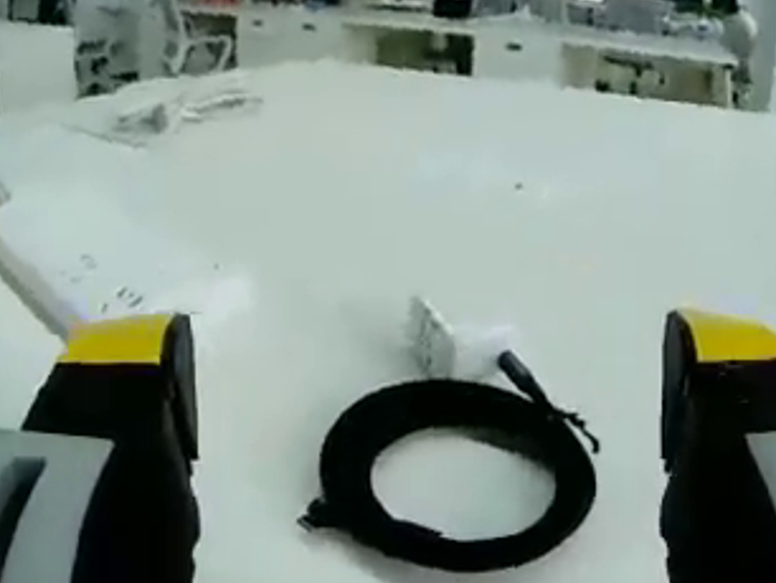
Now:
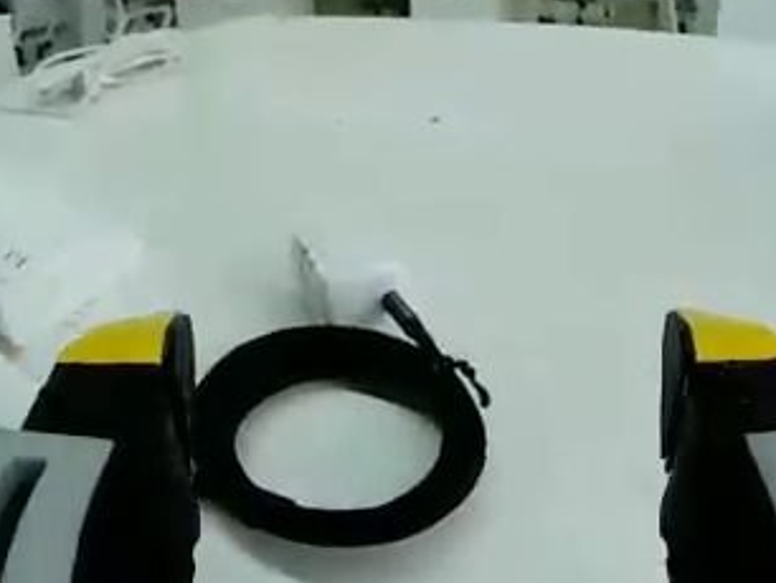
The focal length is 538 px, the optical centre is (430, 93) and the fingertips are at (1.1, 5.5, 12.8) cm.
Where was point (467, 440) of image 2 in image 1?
[578, 482]
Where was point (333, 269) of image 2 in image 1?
[458, 331]
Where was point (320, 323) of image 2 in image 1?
[440, 377]
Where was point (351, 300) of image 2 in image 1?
[472, 359]
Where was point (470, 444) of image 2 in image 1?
[581, 486]
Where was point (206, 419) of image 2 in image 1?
[337, 455]
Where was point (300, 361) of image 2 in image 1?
[423, 409]
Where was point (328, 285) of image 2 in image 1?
[454, 345]
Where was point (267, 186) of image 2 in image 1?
[365, 239]
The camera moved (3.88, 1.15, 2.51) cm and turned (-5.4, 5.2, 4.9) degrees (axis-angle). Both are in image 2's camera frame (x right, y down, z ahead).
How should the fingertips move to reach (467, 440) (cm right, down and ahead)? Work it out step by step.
Match in image 1: (578, 482)
Lens distortion: too large to triangulate
Depth ≈ 14.0 cm
Right of the camera ≈ 1.1 cm
Down from the camera ≈ 10.7 cm
Offset = (right, down, depth) − fingertips = (1.1, 10.7, 14.0) − (1.1, 5.5, 12.8) = (0.0, 5.2, 1.2) cm
Between the fingers? no
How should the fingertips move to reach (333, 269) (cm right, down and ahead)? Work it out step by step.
Match in image 1: (458, 331)
Lens distortion: too large to triangulate
Depth ≈ 20.1 cm
Right of the camera ≈ -3.8 cm
Down from the camera ≈ 6.9 cm
Offset = (right, down, depth) − fingertips = (-3.8, 6.9, 20.1) − (1.1, 5.5, 12.8) = (-4.9, 1.4, 7.3) cm
Between the fingers? no
